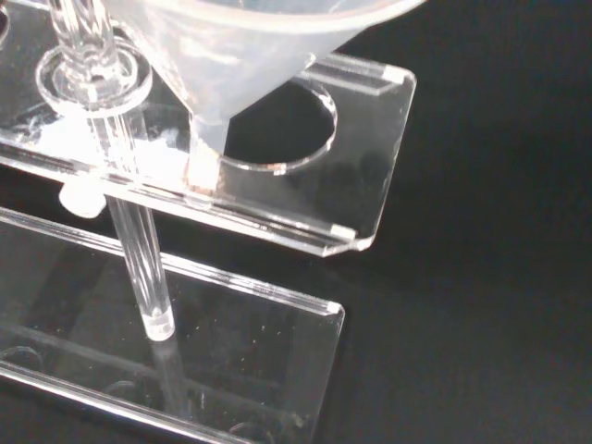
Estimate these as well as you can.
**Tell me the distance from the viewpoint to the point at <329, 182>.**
The point at <329, 182> sits about 15.7 cm away.

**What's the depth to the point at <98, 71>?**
17.5 cm.

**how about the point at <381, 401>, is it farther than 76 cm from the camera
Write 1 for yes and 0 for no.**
0

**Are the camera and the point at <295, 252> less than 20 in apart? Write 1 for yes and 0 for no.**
1

